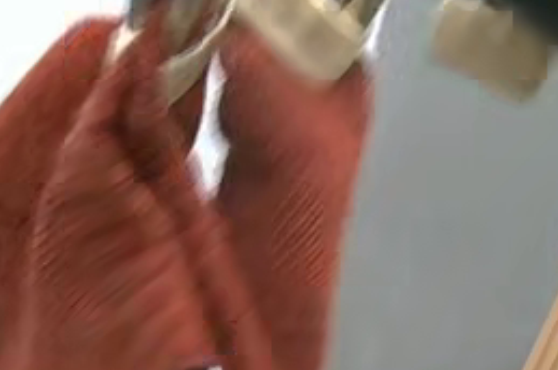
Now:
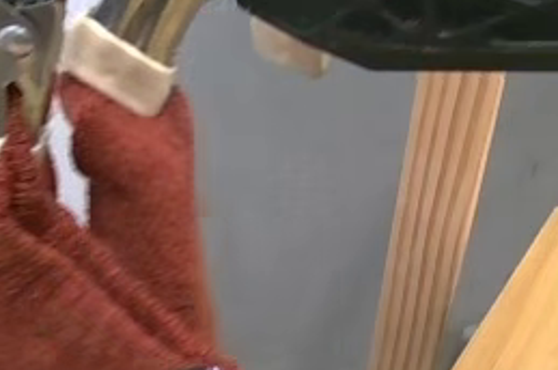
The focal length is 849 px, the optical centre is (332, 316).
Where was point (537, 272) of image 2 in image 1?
out of view
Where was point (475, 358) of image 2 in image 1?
out of view
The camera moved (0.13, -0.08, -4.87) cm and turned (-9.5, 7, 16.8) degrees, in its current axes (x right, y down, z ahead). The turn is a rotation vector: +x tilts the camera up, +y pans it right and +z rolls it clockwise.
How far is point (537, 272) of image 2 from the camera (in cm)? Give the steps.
Same point in image 1: out of view, so can't triangulate
Depth ≈ 49.0 cm
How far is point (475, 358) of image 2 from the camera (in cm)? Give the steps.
Same point in image 1: out of view, so can't triangulate
Depth ≈ 41.8 cm
